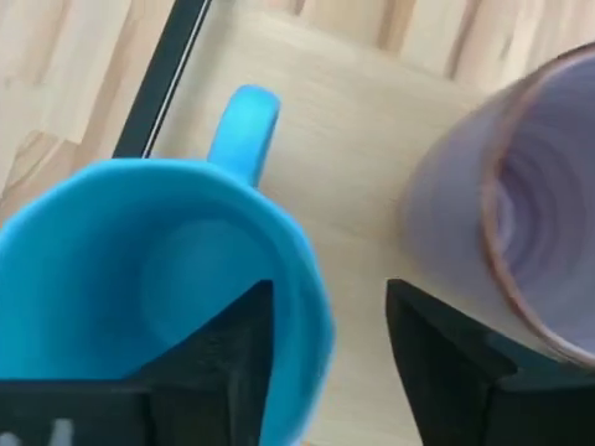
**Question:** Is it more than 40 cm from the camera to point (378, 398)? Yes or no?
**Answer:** No.

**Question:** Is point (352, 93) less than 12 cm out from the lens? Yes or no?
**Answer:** No.

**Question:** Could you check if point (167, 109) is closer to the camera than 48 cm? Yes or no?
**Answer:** Yes.

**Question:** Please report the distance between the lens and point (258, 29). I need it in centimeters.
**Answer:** It's 19.8 cm away.

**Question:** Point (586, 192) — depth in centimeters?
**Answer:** Around 15.5 cm.

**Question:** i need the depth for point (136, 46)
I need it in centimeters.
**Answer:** Looks like 33.9 cm.

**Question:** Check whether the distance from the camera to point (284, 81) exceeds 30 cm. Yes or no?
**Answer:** No.

